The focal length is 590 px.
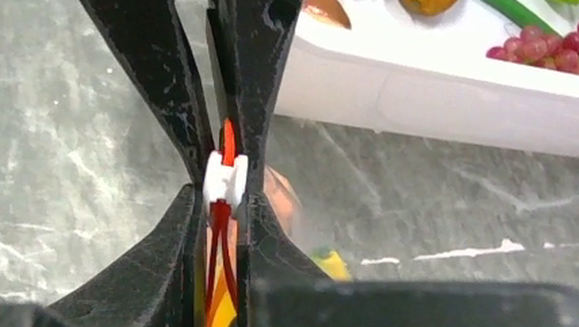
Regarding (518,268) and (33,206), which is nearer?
(33,206)

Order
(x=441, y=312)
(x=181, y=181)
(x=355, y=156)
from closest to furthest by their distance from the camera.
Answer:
(x=441, y=312)
(x=181, y=181)
(x=355, y=156)

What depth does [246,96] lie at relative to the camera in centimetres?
14.2

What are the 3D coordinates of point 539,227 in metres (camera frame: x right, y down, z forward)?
(0.200, 0.051, 0.489)

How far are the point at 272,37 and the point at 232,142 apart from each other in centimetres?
3.0

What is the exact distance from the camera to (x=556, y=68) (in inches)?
19.88

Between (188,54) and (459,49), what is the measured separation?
16.84 inches

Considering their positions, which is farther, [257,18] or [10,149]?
[10,149]

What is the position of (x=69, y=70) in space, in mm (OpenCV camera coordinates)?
(-155, -65, 399)

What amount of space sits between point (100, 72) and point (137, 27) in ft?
1.011

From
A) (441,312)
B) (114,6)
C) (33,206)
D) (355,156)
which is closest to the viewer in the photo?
(441,312)

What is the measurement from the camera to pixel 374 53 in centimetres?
30.4

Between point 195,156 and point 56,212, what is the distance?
249 mm

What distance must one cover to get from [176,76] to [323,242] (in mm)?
302

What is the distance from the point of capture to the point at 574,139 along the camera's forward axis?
0.457 meters

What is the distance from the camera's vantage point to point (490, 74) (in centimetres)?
32.6

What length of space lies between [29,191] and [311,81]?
19.1 centimetres

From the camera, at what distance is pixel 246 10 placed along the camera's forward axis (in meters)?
0.124

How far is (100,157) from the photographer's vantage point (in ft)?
1.269

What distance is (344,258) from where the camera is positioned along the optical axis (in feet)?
1.385

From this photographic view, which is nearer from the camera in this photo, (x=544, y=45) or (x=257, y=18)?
(x=257, y=18)

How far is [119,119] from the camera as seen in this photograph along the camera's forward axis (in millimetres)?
400

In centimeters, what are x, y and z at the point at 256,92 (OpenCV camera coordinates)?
(-0.8, -1.7, 14.2)
